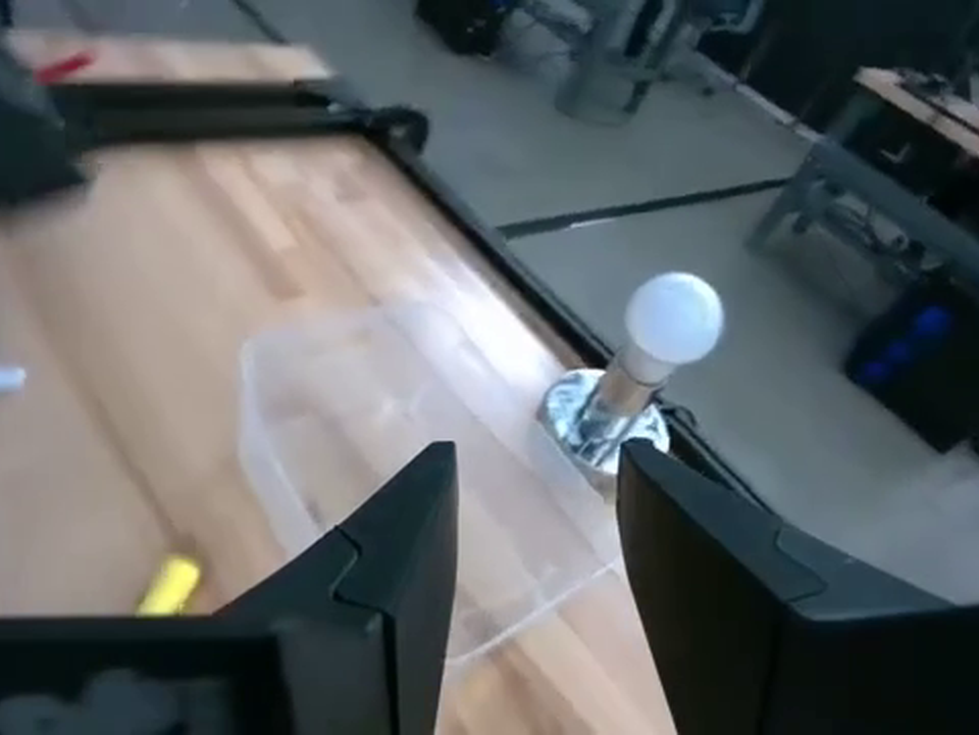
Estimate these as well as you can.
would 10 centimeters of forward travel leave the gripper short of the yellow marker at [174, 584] Yes.
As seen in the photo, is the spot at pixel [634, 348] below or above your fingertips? Above.
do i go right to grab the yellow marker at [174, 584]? No.
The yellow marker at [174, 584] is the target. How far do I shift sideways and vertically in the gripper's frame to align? Left 15.7 centimeters and down 15.0 centimeters.
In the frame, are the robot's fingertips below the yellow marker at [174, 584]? No.
